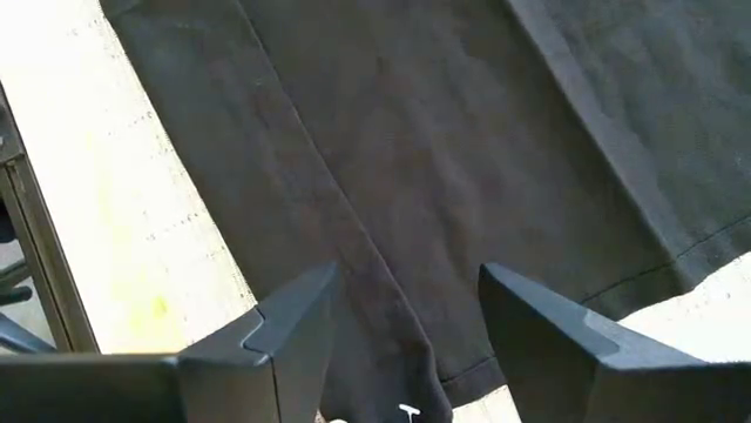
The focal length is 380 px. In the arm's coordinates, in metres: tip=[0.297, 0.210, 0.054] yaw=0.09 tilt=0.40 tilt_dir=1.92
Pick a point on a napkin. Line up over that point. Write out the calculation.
Napkin: pixel (340, 153)
Spot straight below the gripper: (414, 256)
Gap right in the picture ≈ -0.034 m
Gap up in the picture ≈ 0.048 m
Picture right, in the arm's axes = (cos(yaw), sin(yaw)) = (cos(0.09), sin(0.09)) = (0.996, 0.090)
Picture up, in the arm's axes = (-sin(yaw), cos(yaw)) = (-0.090, 0.996)
Move = gap right × picture right + gap up × picture up = -0.034 × (0.996, 0.090) + 0.048 × (-0.090, 0.996) = (-0.038, 0.045) m
Goal = tip + move = (0.297, 0.210) + (-0.038, 0.045) = (0.259, 0.255) m
Distance to move = √((-0.038)² + 0.045²) = 0.059 m
Lined up already (within 0.02 m)? 0.059 ≥ 0.02, so no
